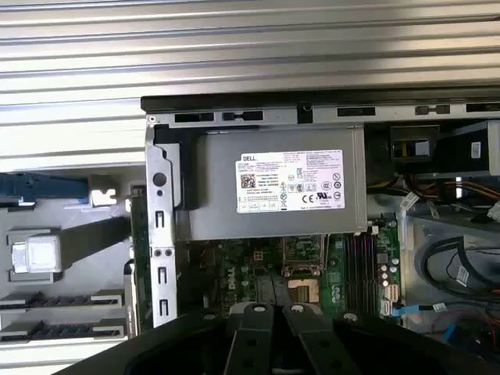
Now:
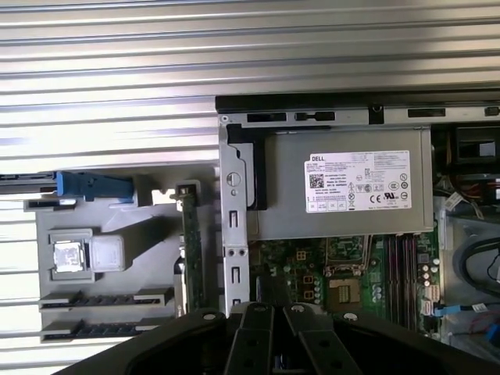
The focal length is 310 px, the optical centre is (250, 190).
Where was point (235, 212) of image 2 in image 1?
[161, 212]
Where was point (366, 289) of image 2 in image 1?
[326, 289]
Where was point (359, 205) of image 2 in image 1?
[291, 205]
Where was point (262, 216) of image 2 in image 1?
[193, 217]
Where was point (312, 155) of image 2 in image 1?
[243, 155]
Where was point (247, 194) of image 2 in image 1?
[173, 195]
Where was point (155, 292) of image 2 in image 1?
[112, 293]
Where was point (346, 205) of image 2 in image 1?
[278, 205]
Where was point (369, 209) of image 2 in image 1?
[302, 209]
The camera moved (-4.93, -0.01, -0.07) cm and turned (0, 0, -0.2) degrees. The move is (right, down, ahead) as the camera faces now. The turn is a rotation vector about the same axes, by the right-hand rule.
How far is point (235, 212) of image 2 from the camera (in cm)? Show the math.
Match in image 1: (161, 212)
Lens distortion: small
Corrected for the turn = (161, 212) rotated by (0, 0, 0.2) degrees = (161, 212)
Disparity in x = 161 - 235 = -74 px
Pixels from centre = 161 - 250 = -89 px
Depth = (focal length * move right - pixels from centre * move ahead) / disparity = (310 * (-4.93) - (-89) * (-0.07)) / (-74) = (-1528.3 - 6.23) / (-74) = -1534.53 / (-74) = 20.7 cm
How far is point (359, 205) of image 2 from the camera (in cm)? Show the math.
Match in image 1: (291, 205)
Lens distortion: small
Corrected for the turn = (291, 205) rotated by (0, 0, 0.2) degrees = (291, 205)
Disparity in x = 291 - 359 = -68 px
Pixels from centre = 291 - 250 = 41 px
Depth = (focal length * move right - pixels from centre * move ahead) / disparity = (310 * (-4.93) - 41 * (-0.07)) / (-68) = (-1528.3 - (-2.87)) / (-68) = -1525.43 / (-68) = 22.4 cm
